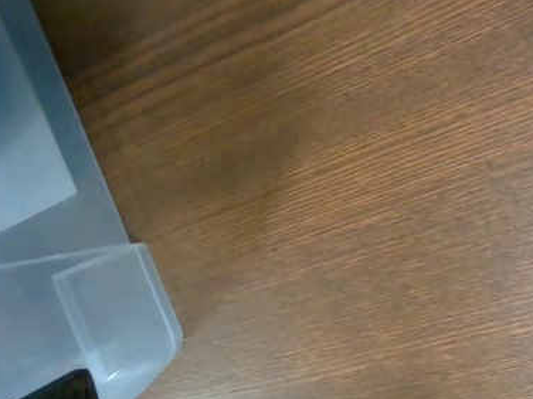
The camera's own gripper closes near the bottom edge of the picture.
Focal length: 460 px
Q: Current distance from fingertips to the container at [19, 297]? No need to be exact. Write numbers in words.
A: twenty-nine centimetres
